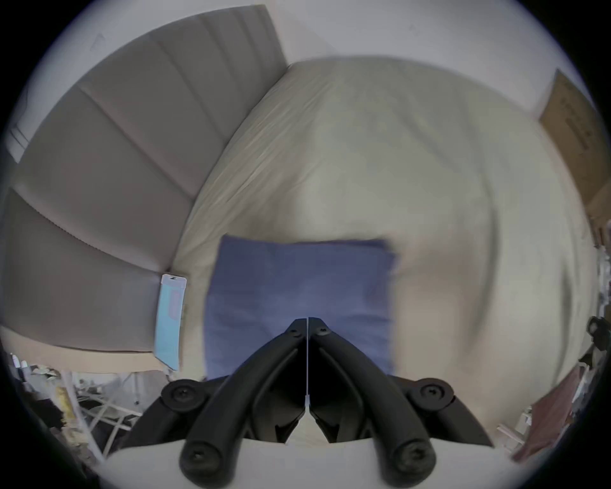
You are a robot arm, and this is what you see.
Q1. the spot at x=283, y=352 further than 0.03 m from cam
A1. Yes

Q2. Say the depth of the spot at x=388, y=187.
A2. 0.230 m

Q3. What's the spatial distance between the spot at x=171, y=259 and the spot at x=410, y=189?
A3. 0.418 m

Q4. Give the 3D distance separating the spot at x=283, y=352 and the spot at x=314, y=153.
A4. 0.289 m

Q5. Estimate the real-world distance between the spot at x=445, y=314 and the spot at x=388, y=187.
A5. 0.184 m

